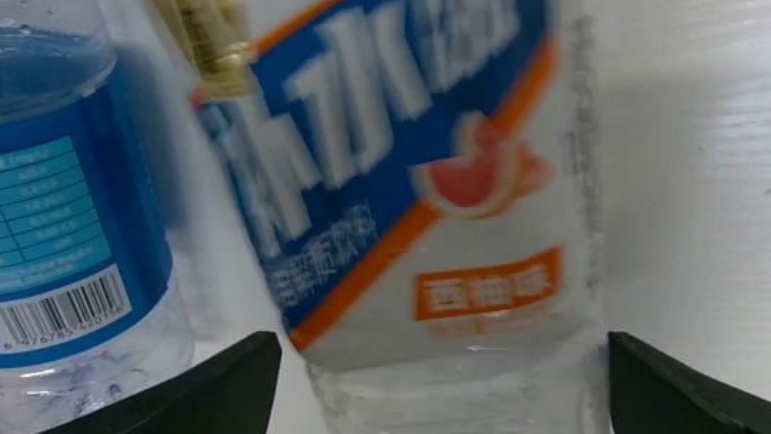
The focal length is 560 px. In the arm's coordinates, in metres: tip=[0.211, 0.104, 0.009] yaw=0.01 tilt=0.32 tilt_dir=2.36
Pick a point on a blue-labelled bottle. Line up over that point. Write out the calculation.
Blue-labelled bottle: pixel (84, 320)
Spot straight below the gripper: (438, 341)
Offset right in the image: about -0.089 m
Offset up in the image: about 0.007 m
Image right, in the arm's axes = (cos(yaw), sin(yaw)) = (cos(0.01), sin(0.01)) = (1.000, 0.010)
Image up, in the arm's axes = (-sin(yaw), cos(yaw)) = (-0.010, 1.000)
Move = offset right * image right + offset up * image up = -0.089 * (1.000, 0.010) + 0.007 * (-0.010, 1.000) = (-0.089, 0.006) m
Target = tip + move = (0.211, 0.104) + (-0.089, 0.006) = (0.122, 0.110) m
Distance to move = sqrt((-0.089)^2 + 0.006^2) = 0.089 m
Lined up to begin with (within 0.02 m)? 0.089 >= 0.02, so no
